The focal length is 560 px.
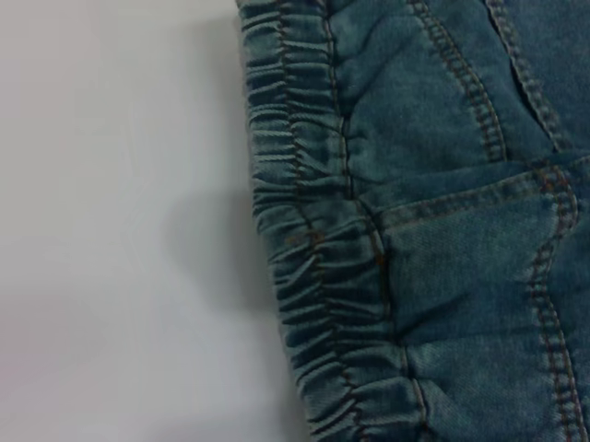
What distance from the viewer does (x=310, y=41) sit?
27.1cm

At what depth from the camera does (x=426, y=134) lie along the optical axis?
0.263m

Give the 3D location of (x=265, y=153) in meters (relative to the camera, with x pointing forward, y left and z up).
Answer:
(0.256, 0.011, 0.032)

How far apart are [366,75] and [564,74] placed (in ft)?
0.357

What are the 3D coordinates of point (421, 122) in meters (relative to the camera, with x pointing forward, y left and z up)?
(0.265, -0.063, 0.048)

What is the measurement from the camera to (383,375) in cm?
22.5

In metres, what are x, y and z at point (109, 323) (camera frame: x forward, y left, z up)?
(0.232, 0.074, -0.041)

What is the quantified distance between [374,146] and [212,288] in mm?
99

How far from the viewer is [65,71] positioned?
0.277 meters

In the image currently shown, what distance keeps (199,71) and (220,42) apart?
0.020m

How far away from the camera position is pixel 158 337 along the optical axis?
23.0 cm

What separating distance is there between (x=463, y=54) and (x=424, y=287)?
0.413 ft

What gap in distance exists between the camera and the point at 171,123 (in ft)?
0.880

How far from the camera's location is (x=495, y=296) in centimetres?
23.7

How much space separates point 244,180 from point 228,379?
0.090 meters

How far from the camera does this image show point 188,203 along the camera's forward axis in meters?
0.253

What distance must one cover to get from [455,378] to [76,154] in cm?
19.2

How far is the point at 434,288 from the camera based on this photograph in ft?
0.764
